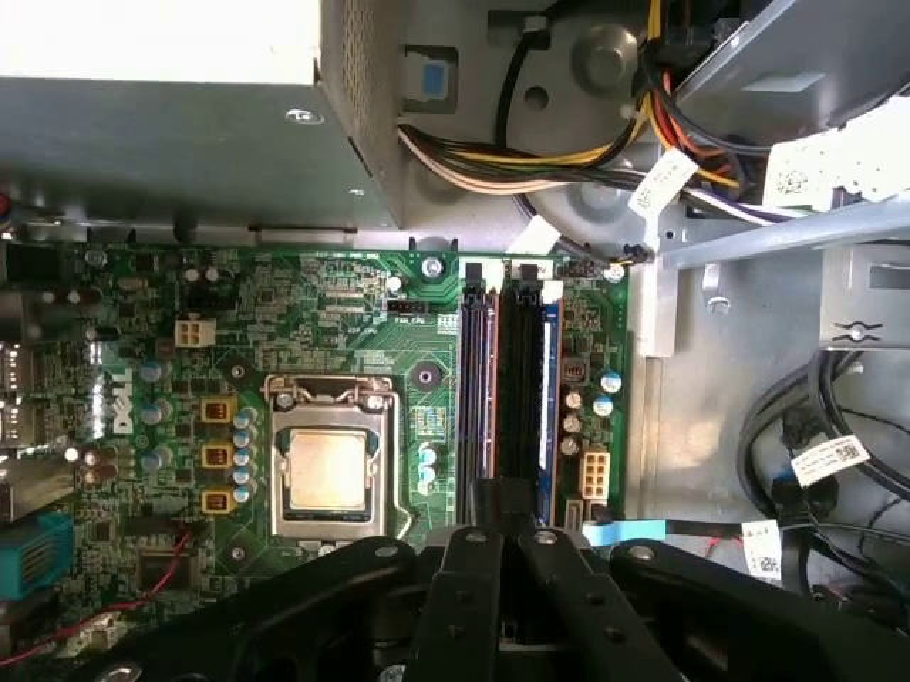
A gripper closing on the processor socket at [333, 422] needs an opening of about forty-nine millimetres.
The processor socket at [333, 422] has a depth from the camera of two hundred twenty-one millimetres.
